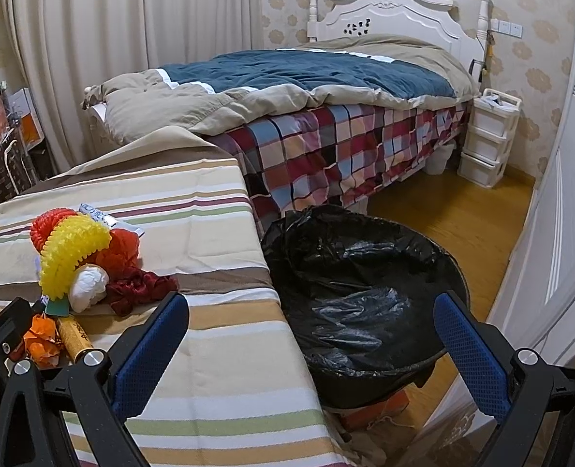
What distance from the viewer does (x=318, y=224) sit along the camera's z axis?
0.436 m

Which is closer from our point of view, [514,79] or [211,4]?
[514,79]

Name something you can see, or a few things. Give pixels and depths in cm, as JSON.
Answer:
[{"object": "bin", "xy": [364, 286], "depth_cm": 44.0}]

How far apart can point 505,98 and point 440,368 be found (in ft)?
5.431

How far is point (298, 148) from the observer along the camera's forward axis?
0.718 metres

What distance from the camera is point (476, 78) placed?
145.4cm

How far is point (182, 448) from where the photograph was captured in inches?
5.66

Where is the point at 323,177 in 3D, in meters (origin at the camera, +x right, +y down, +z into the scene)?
(0.100, -0.157, 0.829)

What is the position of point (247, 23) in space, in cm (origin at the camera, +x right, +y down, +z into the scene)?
(-37.5, -175.3, 205.7)

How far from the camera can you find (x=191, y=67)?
117.8 cm

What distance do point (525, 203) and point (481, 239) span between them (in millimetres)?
611

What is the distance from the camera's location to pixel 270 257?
39.1 centimetres

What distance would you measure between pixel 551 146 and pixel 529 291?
5.445 ft

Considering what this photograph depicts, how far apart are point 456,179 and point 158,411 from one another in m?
1.899

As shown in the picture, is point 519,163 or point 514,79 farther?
point 519,163

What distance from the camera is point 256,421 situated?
161 mm

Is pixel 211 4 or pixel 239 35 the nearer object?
pixel 211 4

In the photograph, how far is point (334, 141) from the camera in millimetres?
804
